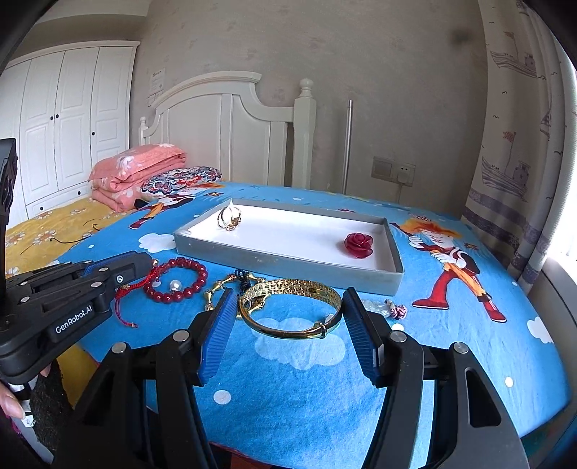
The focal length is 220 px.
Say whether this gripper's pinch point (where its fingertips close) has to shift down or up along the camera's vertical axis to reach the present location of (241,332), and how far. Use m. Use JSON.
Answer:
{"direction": "down", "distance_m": 0.048}

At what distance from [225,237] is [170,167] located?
1.11 meters

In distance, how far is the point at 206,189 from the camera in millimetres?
572

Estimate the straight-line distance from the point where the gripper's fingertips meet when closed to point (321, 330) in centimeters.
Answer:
3.4

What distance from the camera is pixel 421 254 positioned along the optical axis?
1.060ft

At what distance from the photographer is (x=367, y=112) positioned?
29.82 inches

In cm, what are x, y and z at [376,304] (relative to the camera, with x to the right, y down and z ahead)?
(8.7, 6.6, 20.5)

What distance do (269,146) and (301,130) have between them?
187mm

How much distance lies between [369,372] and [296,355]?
0.11 metres

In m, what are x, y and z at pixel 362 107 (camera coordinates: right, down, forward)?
(0.294, -0.534, 0.758)

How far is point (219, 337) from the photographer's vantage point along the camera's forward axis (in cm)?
8.0

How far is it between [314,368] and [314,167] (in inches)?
35.86

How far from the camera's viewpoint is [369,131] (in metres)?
0.79

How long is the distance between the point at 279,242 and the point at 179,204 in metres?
0.30

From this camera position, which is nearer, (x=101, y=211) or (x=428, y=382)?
(x=428, y=382)

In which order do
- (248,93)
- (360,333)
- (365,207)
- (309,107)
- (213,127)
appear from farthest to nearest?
(213,127) → (248,93) → (309,107) → (365,207) → (360,333)

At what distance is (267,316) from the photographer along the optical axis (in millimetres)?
203

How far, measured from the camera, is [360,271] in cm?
22.5

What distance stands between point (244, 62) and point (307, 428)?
134.7cm

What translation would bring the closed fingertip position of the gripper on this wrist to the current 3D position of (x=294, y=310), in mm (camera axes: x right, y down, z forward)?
(4, 35, 84)

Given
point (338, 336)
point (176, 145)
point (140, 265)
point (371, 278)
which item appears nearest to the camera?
point (140, 265)

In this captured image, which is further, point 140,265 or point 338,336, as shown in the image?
point 338,336

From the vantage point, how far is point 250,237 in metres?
0.34

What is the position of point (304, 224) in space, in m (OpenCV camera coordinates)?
(0.025, -0.024, 0.386)

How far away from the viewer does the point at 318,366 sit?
0.510ft

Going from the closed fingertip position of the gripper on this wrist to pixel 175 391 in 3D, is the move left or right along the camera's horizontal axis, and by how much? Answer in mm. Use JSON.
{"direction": "left", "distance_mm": 32}

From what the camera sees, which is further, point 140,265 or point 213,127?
point 213,127
